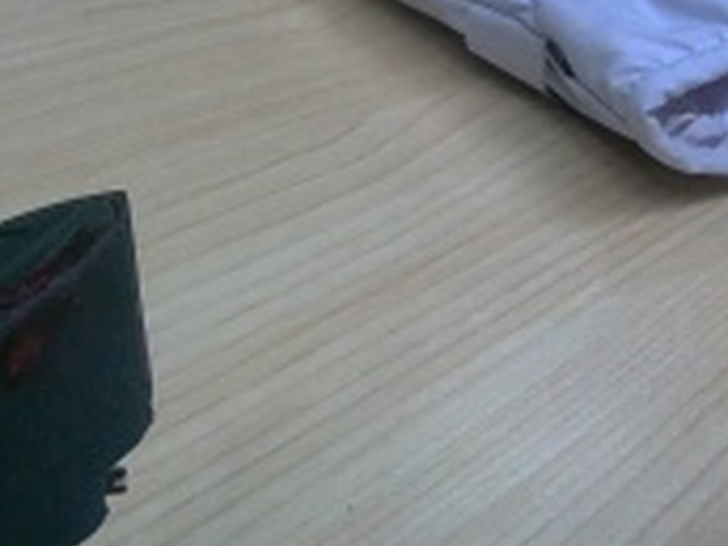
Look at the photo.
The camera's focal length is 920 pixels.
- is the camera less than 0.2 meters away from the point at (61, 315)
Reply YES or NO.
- YES.
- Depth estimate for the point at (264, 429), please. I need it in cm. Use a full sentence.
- The point at (264, 429) sits 16 centimeters from the camera.
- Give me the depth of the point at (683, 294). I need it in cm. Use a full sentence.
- Seen from the camera, the point at (683, 294) lies at a depth of 18 centimeters.
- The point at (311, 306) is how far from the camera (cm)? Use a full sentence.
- The camera is separated from the point at (311, 306) by 18 centimeters.
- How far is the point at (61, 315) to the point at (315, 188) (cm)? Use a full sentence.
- Taking depth into account, the point at (61, 315) and the point at (315, 188) are 13 centimeters apart.
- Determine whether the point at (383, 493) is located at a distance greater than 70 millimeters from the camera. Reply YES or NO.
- YES.
